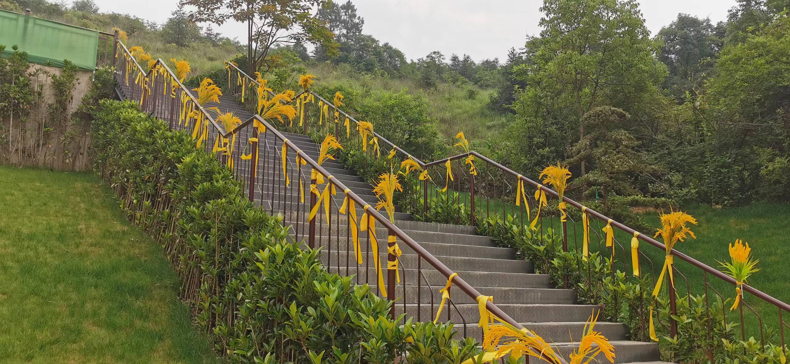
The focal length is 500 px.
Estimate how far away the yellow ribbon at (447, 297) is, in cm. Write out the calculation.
Endpoints: (452, 272), (434, 323)
True span ≈ 28.7 cm
Span in pixels = √((452 - 434)² + (323 - 272)²) = 54 px
Distance from the camera = focal length · true span / span in pixels = 500 · 28.7 / 54 = 265.7 cm
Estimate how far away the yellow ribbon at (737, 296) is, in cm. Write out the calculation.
Endpoints: (740, 281), (733, 310)
True span ≈ 21.2 cm
Span in pixels = √((740 - 733)² + (310 - 281)²) = 30 px
Distance from the camera = focal length · true span / span in pixels = 500 · 21.2 / 30 = 353.3 cm
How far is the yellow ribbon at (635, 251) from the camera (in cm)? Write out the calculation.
Endpoints: (635, 231), (635, 276)
True span ≈ 37.0 cm
Span in pixels = 276 - 231 = 45 px
Distance from the camera = focal length · true span / span in pixels = 500 · 37.0 / 45 = 411.1 cm
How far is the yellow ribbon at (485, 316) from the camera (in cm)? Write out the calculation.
Endpoints: (484, 295), (485, 333)
True span ≈ 18.7 cm
Span in pixels = √((485 - 484)² + (333 - 295)²) = 38 px
Distance from the camera = focal length · true span / span in pixels = 500 · 18.7 / 38 = 246.1 cm
